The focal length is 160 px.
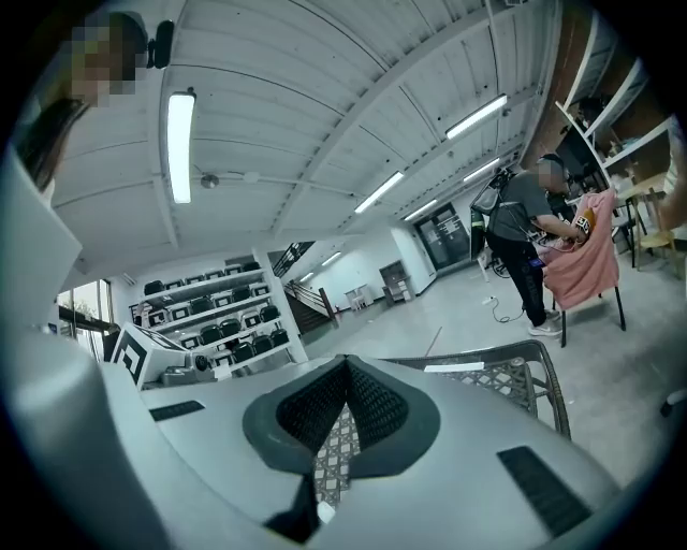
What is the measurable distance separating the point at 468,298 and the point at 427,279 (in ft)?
8.287

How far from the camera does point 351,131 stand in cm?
160.8

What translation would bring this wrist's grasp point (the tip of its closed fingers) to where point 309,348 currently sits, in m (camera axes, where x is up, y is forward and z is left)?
(-1.508, 3.079, 0.778)

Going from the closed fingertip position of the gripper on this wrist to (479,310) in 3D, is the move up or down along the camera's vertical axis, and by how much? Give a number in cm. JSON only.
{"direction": "down", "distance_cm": 45.4}

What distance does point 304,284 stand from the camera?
5.820 metres

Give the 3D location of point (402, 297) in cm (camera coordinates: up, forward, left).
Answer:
(-68.4, 472.6, -166.5)

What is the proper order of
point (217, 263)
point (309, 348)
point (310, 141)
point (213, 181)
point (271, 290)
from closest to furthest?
point (213, 181) < point (310, 141) < point (271, 290) < point (309, 348) < point (217, 263)

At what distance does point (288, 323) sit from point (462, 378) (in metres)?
2.895

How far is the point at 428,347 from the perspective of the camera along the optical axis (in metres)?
1.711

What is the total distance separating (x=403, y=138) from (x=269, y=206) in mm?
2617

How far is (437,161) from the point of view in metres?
3.102

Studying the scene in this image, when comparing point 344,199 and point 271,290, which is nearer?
point 271,290

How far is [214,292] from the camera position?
2.309 m

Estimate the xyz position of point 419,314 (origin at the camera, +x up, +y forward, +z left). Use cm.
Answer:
(-80.8, 307.9, -146.6)

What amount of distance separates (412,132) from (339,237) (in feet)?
10.278

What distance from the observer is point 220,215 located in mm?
2207

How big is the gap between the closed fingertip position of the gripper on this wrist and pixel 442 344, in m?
2.018

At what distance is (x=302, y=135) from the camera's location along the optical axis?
162.7 cm

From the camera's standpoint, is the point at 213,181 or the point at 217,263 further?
the point at 217,263

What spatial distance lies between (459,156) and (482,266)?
280.6 centimetres

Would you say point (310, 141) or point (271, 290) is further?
point (271, 290)

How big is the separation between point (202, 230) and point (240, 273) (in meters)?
1.143

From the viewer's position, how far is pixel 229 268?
225.0 cm

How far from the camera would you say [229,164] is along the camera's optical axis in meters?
1.537

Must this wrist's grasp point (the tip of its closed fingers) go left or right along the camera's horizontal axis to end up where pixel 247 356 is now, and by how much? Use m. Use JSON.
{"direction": "left", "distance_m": 1.430}

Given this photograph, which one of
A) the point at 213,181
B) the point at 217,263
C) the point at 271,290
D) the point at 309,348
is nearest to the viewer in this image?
the point at 213,181

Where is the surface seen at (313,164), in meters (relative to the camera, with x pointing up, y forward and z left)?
(1.579, 2.048, 0.475)
